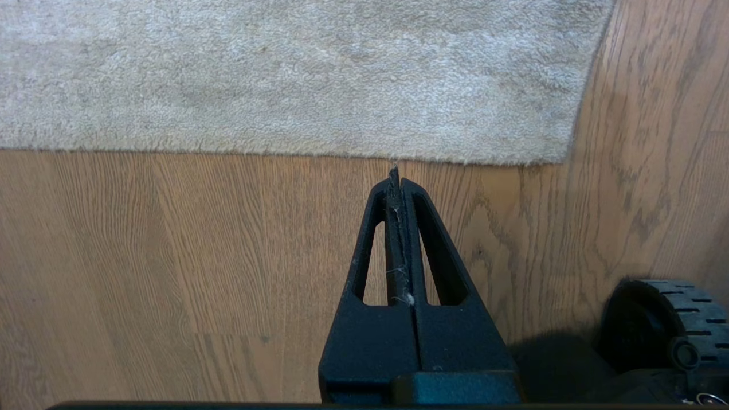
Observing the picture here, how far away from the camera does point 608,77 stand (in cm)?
38.8

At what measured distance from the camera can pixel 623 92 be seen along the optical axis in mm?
394

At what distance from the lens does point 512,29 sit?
1.183ft

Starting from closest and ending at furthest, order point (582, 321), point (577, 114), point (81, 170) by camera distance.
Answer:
1. point (577, 114)
2. point (81, 170)
3. point (582, 321)

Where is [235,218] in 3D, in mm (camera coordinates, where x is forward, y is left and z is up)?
(471, 164, -17)

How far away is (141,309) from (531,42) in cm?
61.6

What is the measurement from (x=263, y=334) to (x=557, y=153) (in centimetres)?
46.4

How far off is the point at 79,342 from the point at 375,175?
0.55 metres

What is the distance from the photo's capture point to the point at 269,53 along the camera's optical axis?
1.256 feet

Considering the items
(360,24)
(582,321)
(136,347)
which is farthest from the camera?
(136,347)

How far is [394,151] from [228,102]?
18.9 cm

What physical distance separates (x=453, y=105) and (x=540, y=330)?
13.96 inches

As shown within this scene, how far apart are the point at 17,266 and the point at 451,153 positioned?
62.6cm

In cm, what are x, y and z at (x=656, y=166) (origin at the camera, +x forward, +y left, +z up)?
(42.4, -34.0, 4.5)

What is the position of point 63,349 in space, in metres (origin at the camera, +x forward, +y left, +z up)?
(0.588, 0.488, -0.234)

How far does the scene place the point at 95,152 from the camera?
0.44m

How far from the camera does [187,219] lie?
47.5 centimetres

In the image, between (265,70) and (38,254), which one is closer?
(265,70)

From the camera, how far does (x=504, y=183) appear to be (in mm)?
441

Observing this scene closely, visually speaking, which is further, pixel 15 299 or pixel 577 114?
pixel 15 299

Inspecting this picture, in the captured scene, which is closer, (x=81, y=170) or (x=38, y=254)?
(x=81, y=170)

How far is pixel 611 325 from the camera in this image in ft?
1.60

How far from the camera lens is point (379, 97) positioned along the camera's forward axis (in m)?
0.40
